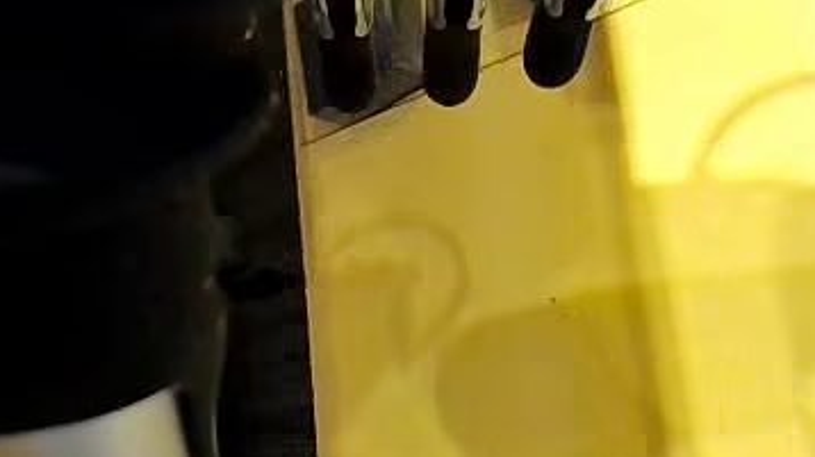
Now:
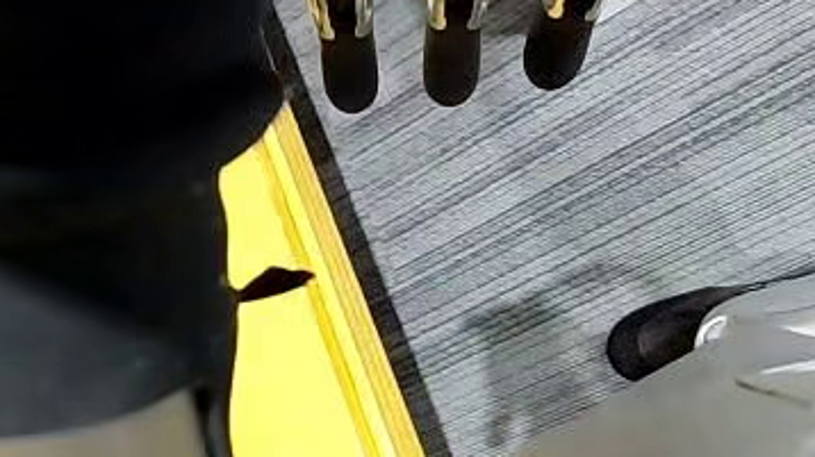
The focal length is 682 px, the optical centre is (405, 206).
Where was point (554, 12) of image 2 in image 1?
on the gripper
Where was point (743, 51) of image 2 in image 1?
out of view
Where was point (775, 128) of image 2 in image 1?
out of view
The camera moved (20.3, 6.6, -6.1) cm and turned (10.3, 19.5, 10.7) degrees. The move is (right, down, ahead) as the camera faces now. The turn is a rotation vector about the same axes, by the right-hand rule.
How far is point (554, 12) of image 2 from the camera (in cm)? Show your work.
Same point in image 1: it moves with the camera, so can't triangulate
Depth: about 15.5 cm
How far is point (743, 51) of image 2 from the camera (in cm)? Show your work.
Same point in image 1: out of view, so can't triangulate
Depth: about 55.2 cm
